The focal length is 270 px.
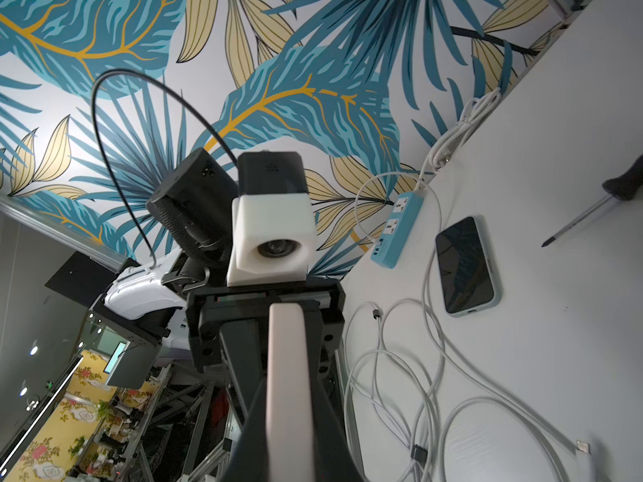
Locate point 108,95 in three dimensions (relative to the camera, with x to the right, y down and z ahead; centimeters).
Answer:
(-46.2, -29.3, 52.9)

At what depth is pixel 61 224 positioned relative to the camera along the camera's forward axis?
665 millimetres

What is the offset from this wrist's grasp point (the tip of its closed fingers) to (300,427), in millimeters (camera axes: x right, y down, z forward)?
(5, -3, -23)

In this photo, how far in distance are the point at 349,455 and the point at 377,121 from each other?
64.6 centimetres

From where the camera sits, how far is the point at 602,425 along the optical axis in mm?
265

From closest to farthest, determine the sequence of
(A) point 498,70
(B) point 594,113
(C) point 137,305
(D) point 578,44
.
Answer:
(C) point 137,305
(B) point 594,113
(D) point 578,44
(A) point 498,70

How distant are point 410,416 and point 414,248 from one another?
27.5cm

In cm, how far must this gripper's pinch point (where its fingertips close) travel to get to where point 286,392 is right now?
1.7

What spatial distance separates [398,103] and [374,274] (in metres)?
0.354

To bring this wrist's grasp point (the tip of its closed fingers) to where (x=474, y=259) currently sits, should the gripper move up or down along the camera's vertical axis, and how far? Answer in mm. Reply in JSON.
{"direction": "up", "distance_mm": 25}

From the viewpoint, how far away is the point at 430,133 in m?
0.653

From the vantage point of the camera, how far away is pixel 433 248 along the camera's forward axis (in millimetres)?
521

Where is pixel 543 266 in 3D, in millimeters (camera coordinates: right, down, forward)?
(264, 29, 360)

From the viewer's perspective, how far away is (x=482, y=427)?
1.094 ft

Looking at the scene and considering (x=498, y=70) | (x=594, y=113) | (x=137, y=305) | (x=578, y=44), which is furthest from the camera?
(x=498, y=70)

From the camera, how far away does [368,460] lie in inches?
16.78

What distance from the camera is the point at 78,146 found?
1.881ft

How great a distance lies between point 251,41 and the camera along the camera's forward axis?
1.705 ft

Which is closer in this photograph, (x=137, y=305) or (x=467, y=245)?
(x=137, y=305)

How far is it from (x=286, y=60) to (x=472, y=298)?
1.714 feet

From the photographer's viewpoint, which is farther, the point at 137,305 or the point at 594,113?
the point at 594,113

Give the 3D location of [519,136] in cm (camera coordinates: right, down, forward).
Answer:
(31.9, -16.0, 48.2)

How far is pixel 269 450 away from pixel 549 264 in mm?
405

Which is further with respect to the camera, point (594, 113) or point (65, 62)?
point (65, 62)

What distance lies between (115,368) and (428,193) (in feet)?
3.378

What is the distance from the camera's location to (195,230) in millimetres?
203

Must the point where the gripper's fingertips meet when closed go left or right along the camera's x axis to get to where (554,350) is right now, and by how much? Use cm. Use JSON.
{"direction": "right", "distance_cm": 25.1}
